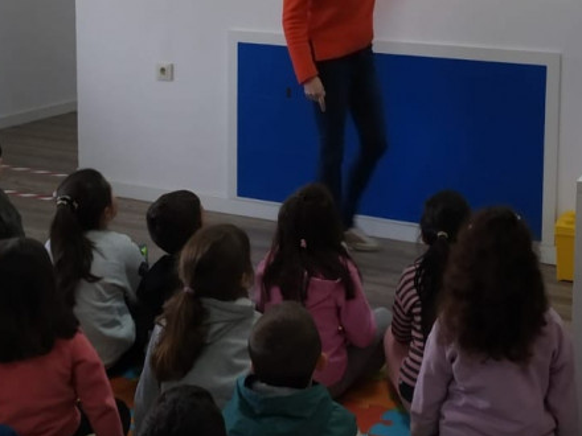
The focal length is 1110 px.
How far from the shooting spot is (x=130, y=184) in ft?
18.6

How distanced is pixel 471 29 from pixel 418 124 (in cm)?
47

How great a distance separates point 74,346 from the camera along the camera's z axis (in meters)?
2.58

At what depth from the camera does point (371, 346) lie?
3.42 meters

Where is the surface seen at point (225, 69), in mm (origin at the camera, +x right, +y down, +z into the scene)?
(-307, -699, 5242)

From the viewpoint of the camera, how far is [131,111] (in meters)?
5.60

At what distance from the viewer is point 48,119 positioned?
7.63m

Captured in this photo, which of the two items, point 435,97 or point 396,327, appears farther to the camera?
point 435,97

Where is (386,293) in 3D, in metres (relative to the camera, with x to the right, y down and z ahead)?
(0.37, 0.29, 4.25)

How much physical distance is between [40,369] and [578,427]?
128cm

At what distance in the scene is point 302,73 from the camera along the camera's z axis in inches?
176

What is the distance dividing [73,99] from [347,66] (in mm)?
3802

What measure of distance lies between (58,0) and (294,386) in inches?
235

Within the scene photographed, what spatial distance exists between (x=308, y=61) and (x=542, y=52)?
951mm

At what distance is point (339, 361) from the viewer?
10.7 feet

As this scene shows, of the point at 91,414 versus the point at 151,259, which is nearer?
the point at 91,414

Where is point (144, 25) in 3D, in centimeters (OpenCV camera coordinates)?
(-71, -93, 544)

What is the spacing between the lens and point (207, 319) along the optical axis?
2688 mm

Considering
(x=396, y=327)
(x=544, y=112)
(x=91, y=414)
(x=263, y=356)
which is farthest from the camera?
(x=544, y=112)

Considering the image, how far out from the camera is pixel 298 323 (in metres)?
2.18

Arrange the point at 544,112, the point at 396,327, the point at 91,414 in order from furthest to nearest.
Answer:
1. the point at 544,112
2. the point at 396,327
3. the point at 91,414

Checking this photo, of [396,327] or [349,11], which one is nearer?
[396,327]

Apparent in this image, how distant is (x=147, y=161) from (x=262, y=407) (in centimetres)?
356
